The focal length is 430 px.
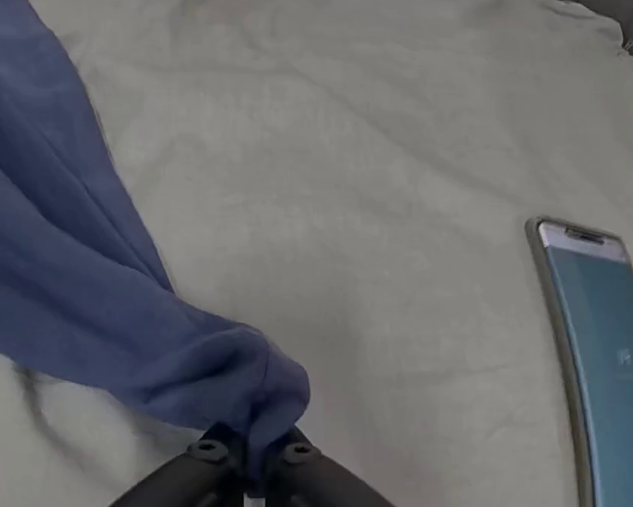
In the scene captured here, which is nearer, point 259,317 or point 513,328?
point 259,317

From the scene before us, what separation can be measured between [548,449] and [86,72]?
316 millimetres

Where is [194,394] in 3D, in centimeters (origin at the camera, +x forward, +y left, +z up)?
(11.2, 3.3, -4.0)

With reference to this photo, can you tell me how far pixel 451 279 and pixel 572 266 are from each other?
0.256ft

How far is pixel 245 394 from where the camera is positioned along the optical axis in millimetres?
108

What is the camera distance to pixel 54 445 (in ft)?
0.361

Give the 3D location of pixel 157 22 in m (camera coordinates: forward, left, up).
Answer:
(0.278, 0.115, 0.176)

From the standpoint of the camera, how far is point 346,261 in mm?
186

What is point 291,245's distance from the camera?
0.601 feet

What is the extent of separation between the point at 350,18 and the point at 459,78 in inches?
4.39

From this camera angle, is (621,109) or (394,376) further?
(621,109)

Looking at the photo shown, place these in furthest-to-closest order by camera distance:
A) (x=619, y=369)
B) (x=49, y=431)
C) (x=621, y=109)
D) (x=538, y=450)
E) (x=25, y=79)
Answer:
(x=621, y=109)
(x=25, y=79)
(x=619, y=369)
(x=538, y=450)
(x=49, y=431)

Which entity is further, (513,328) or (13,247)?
(513,328)

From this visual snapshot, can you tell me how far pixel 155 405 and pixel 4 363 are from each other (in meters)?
0.059

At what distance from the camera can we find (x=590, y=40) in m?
0.452

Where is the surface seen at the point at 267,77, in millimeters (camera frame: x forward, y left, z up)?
(257, 29, 112)

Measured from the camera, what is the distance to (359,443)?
0.456 feet

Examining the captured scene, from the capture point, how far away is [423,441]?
0.144 meters

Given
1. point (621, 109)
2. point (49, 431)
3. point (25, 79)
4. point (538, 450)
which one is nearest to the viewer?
point (49, 431)

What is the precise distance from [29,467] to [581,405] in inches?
8.39

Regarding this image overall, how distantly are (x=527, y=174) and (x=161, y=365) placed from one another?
241mm

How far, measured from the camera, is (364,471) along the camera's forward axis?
133 millimetres

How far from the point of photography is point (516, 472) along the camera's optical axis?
5.63 inches
